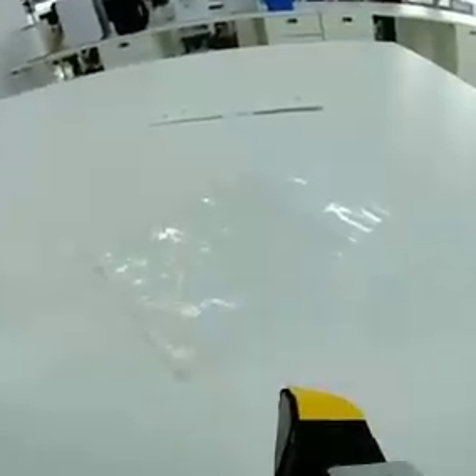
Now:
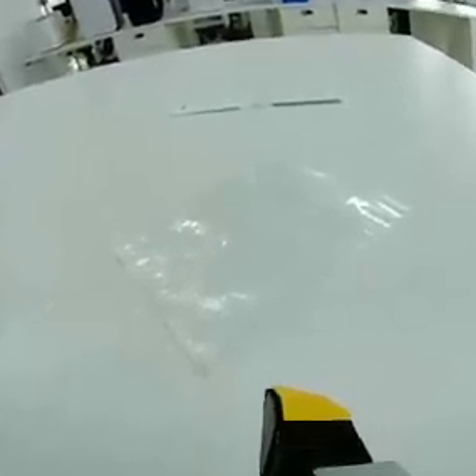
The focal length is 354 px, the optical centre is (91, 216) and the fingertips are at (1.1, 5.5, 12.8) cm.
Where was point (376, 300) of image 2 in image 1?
[358, 304]
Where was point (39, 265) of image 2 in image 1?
[20, 272]
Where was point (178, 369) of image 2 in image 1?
[160, 374]
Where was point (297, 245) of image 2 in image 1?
[278, 252]
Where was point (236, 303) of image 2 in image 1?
[216, 310]
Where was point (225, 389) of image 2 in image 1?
[209, 394]
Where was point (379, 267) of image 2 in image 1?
[361, 272]
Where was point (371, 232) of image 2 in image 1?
[355, 238]
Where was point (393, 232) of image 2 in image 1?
[376, 237]
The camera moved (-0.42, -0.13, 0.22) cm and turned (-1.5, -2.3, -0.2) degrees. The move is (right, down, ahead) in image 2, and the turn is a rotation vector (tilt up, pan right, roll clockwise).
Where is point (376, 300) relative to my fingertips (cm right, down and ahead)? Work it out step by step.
In image 1: (358, 304)
Lens distortion: too large to triangulate
Depth by eye ≈ 18.1 cm
Right of the camera ≈ 19.7 cm
Down from the camera ≈ 5.8 cm
Offset = (right, down, depth) - fingertips = (19.7, 5.8, 18.1) - (1.1, 5.5, 12.8) = (18.6, 0.3, 5.3) cm
Between the fingers? no
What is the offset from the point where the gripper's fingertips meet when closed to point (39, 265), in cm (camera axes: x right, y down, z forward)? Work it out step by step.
In image 1: (20, 272)
Lens distortion: small
Without the rotation = (20, 272) rotated by (1.5, 2.3, 0.2) degrees = (35, 262)
Disparity in x = 35 - 39 = -4 px, too small to triangulate
Depth by eye ≈ 34.8 cm
Right of the camera = (x - centre x) × depth / focal length = (39 - 91) × 34.8 / 354 = -5.1 cm
Down from the camera = (y - centre y) × depth / focal length = (265 - 216) × 34.8 / 354 = 4.8 cm
Offset = (right, down, depth) - fingertips = (-5.1, 4.8, 34.8) - (1.1, 5.5, 12.8) = (-6.2, -0.7, 22.0) cm
Between the fingers? no
